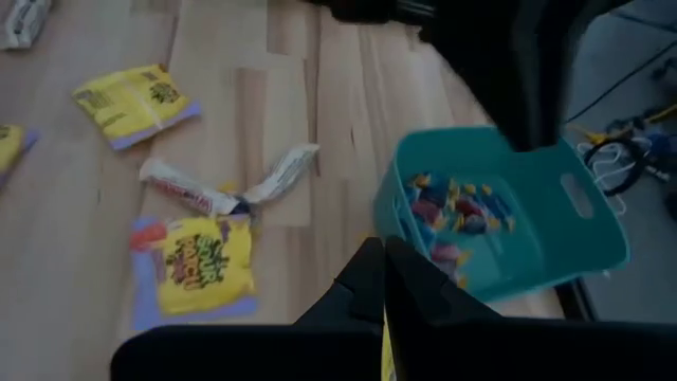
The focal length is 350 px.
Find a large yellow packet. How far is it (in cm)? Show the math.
Location: (132, 101)
Opposite edges: (94, 121), (173, 83)
Size in the image = √((173 - 94)² + (121 - 83)²) = 88 px
Physical size ≈ 7.2 cm
Distance from the camera = focal length · physical size / size in the image = 350 · 7.2 / 88 = 28.6 cm
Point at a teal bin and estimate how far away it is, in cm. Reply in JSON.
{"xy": [563, 245], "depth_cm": 33.7}
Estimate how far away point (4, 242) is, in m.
0.230
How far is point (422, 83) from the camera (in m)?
0.434
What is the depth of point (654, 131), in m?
2.061
